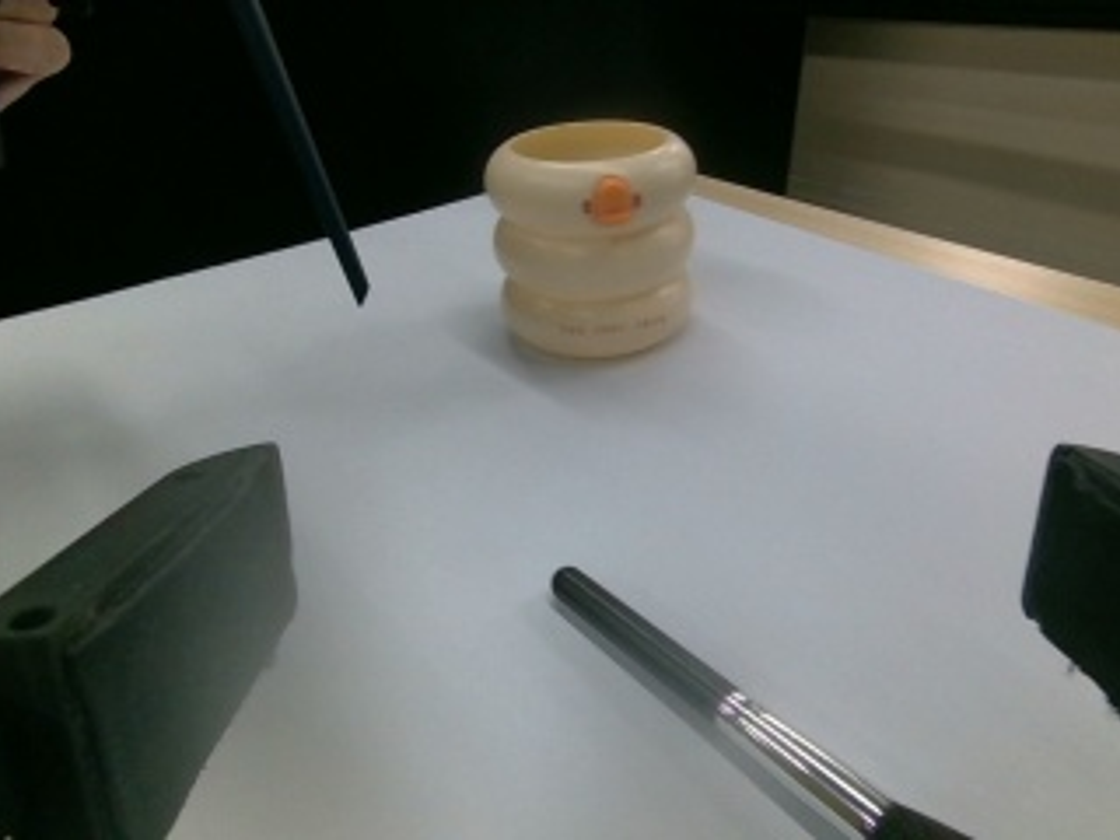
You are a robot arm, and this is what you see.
required jaw opening for the holder at 593,239 (cm) = 9.6
which farther the holder at 593,239 vs the handle at 722,712 = holder
